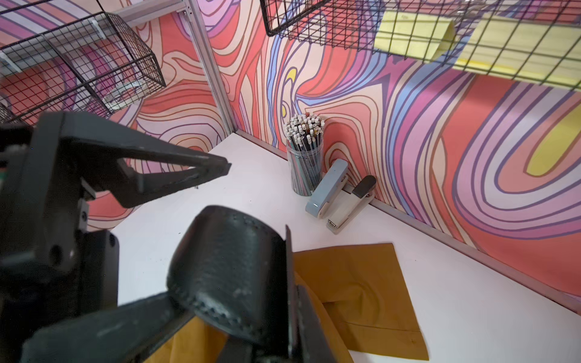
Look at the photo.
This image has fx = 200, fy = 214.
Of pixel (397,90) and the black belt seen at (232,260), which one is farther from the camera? pixel (397,90)
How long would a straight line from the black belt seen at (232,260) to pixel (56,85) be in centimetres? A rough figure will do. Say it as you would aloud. sixty centimetres
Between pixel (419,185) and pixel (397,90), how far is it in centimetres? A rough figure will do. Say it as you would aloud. twenty centimetres
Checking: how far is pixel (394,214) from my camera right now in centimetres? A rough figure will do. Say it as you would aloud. forty-nine centimetres
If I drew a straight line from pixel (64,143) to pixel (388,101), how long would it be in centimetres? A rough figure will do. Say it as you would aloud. forty-four centimetres
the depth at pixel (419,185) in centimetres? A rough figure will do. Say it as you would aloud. forty-four centimetres
